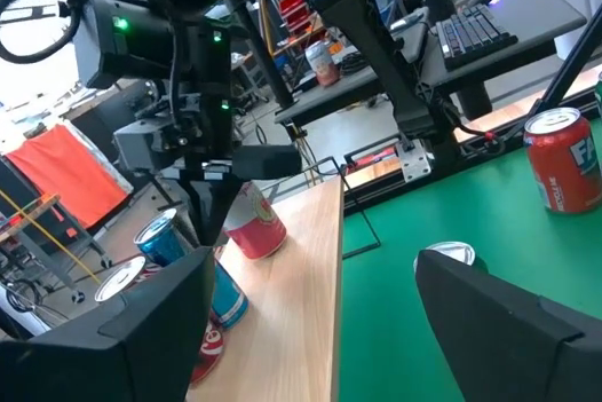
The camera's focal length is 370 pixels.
Suppose a pointer is wrongly resting on the red can at column 557, row 136 instead of the tall blue can at column 160, row 242. To fix it, should it slide right or left in the picture?
Options: right | left
-> left
A vertical line starts at the photo's centre and slides sideways. To cross the red can at column 557, row 136 before reaching a side edge, which way should it slide, left or right?
Options: left | right
-> right
If you stuck a marker halfway between the tall blue can at column 160, row 242 and the pink can at column 254, row 228, which side of the marker would the pink can at column 254, row 228 be on, right or left?
Options: left | right
-> right
